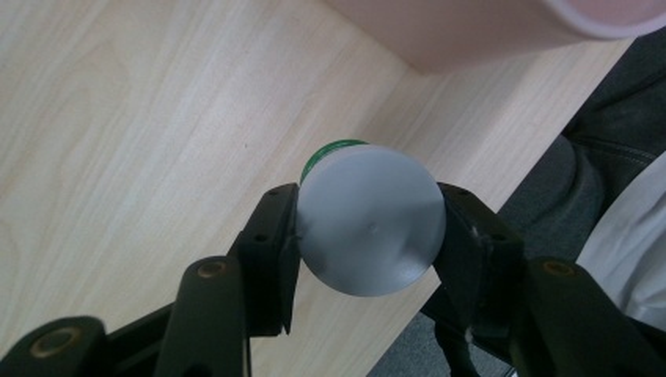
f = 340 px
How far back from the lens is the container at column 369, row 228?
3.5 inches.
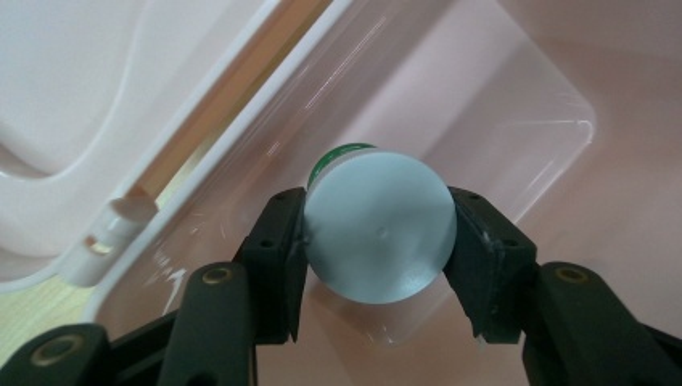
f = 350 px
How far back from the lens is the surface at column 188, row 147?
3.2 inches.
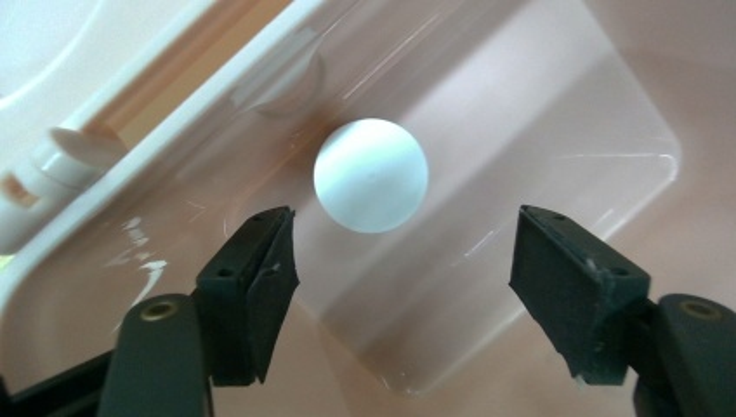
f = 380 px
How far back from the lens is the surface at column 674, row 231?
7.1 inches.
